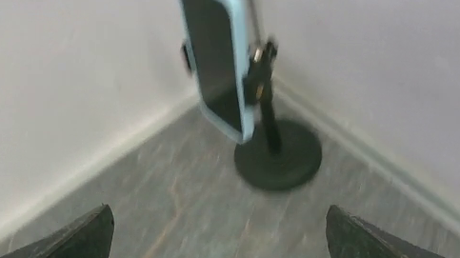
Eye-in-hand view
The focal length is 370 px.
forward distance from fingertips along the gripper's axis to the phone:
19.8 cm
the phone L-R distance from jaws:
left 0.3 cm
